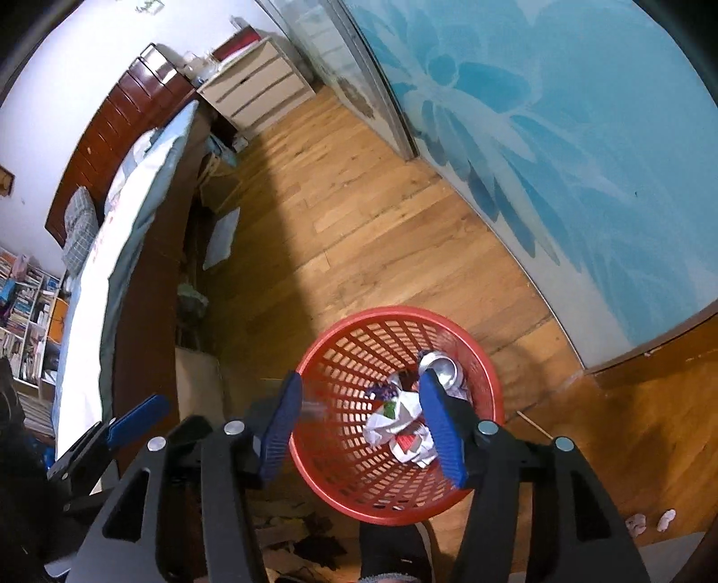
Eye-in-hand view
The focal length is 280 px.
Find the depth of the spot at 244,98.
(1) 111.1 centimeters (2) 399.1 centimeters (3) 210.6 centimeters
(1) 111.1 centimeters

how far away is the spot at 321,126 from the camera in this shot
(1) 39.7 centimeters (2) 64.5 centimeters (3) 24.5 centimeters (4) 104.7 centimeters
(4) 104.7 centimeters

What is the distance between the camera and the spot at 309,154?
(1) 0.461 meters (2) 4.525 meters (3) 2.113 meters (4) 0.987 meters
(4) 0.987 meters

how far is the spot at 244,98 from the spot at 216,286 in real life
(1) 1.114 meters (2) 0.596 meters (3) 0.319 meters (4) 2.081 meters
(1) 1.114 meters

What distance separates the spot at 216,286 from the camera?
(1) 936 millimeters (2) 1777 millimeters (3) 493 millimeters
(1) 936 millimeters

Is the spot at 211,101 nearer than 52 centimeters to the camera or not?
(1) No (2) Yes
(1) No

